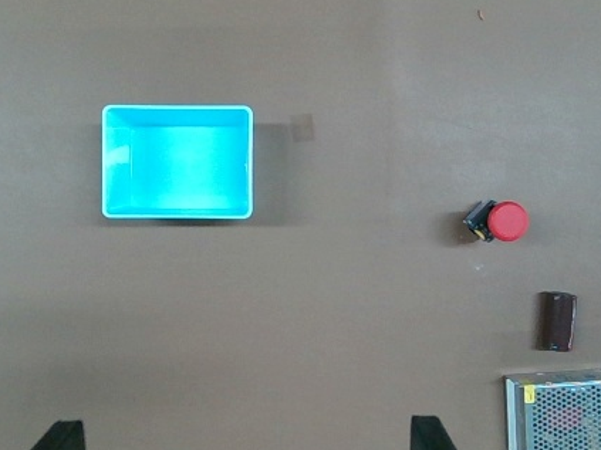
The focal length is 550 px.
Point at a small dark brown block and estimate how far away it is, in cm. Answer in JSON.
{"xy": [559, 320], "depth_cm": 58.5}
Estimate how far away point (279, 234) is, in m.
0.598
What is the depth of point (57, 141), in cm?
59.2
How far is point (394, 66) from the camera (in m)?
0.596
